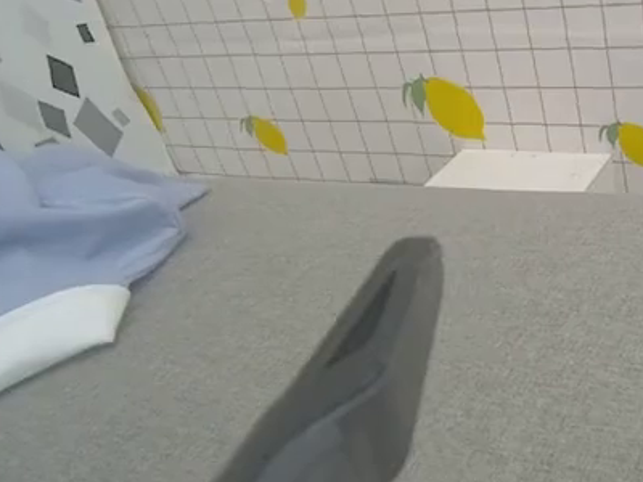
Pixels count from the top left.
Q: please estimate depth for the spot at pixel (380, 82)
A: about 1.10 meters
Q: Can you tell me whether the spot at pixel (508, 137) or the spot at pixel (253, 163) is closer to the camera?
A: the spot at pixel (508, 137)
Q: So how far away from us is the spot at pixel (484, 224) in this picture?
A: about 0.42 meters
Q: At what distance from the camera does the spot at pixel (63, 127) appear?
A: about 1.57 meters
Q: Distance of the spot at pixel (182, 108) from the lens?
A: about 1.37 meters
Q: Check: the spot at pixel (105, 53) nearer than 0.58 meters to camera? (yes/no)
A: no
